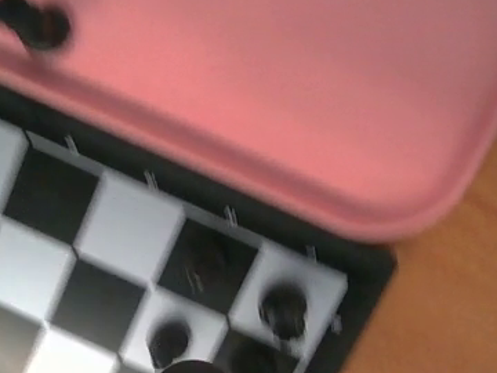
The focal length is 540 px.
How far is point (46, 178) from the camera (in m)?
0.20
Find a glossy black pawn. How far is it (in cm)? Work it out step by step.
Location: (285, 304)
Opposite edges: (260, 312), (305, 312)
Apparent size = 305 - 260 = 45 px
Actual size: about 1.6 cm
Distance from the camera = focal length * actual size / apparent size = 540 * 1.6 / 45 = 19.2 cm
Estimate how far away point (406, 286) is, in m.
0.21
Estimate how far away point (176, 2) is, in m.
0.20
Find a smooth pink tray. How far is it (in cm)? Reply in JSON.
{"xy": [337, 69], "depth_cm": 19.6}
